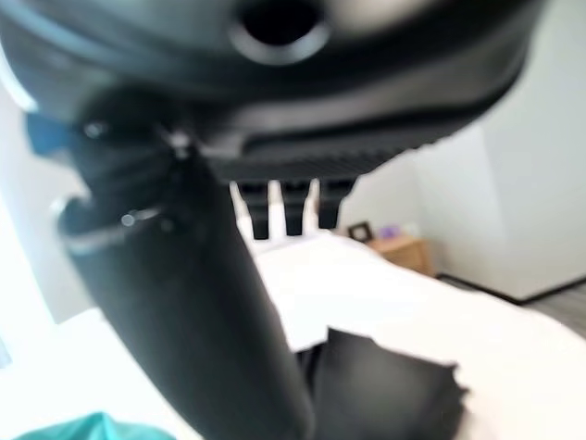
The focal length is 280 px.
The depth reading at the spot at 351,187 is 0.128 meters.
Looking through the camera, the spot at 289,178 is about 0.086 meters away.
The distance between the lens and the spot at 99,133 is 0.052 meters.
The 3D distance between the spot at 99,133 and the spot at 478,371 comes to 0.370 meters.
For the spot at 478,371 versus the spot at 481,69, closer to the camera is the spot at 481,69.
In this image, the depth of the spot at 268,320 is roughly 0.070 meters.
